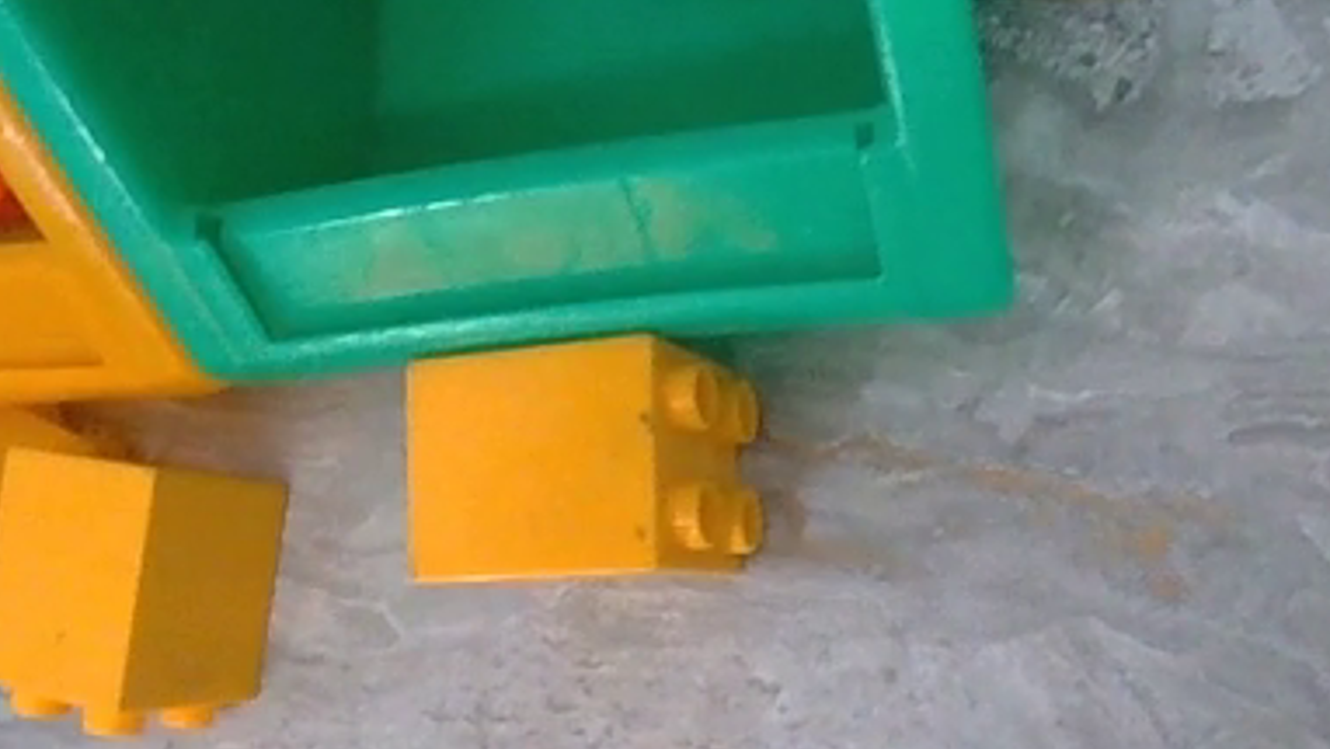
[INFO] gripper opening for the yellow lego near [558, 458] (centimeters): 3.1
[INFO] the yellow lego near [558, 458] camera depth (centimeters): 18.4
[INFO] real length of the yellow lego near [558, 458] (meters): 0.046
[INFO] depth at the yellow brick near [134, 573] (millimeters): 208
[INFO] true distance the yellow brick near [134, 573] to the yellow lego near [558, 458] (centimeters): 7.5
